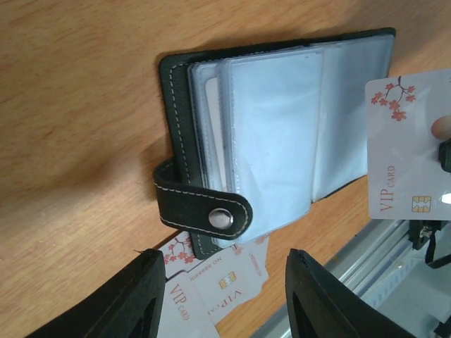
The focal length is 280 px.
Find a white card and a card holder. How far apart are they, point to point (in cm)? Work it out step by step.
White card: at (409, 113), depth: about 13.6 cm
Card holder: at (265, 117), depth: about 12.7 cm
Offset across the image: about 7.3 cm
Depth offset = 13.6 - 12.7 = 0.9 cm
Total distance = sqrt(offset across the image^2 + depth offset^2) = sqrt(7.3^2 + 0.9^2) = 7.4 cm
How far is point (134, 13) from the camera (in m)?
0.097
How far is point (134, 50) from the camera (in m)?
0.101
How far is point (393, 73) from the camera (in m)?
0.194
